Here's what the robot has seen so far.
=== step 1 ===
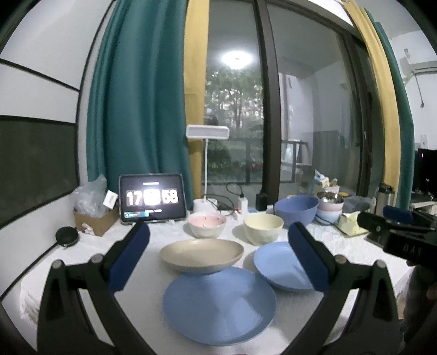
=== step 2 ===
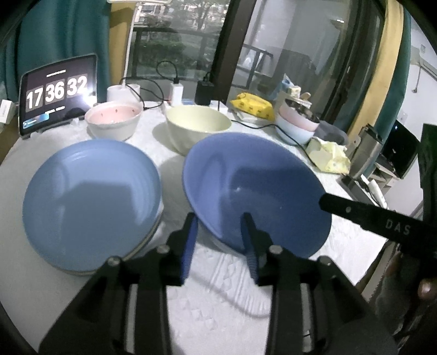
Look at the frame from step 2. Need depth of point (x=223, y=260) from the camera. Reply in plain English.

Close to 17.5 cm.

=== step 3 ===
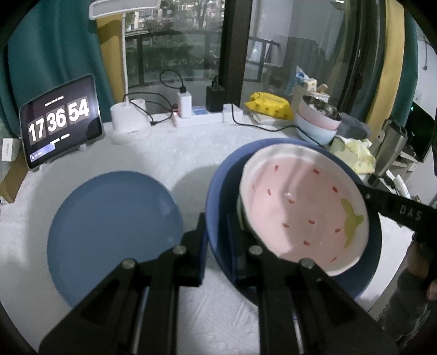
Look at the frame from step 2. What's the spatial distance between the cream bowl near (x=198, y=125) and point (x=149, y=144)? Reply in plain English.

About 11.1 cm apart.

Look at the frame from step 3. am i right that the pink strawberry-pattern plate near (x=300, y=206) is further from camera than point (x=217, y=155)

no

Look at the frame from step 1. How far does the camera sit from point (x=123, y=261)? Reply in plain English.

That's 7.0 cm.

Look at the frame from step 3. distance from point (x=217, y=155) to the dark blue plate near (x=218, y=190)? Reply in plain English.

approx 21.3 cm

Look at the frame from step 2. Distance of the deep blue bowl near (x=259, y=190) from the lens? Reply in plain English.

That's 23.6 cm.

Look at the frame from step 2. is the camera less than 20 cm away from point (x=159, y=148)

no

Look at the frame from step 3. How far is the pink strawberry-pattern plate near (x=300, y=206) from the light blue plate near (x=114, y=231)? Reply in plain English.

About 22.5 cm, straight-line.

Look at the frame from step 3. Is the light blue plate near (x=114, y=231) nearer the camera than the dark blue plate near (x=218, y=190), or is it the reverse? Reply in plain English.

The dark blue plate is nearer.

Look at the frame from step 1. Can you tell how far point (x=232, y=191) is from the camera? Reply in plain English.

The depth is 84.8 cm.

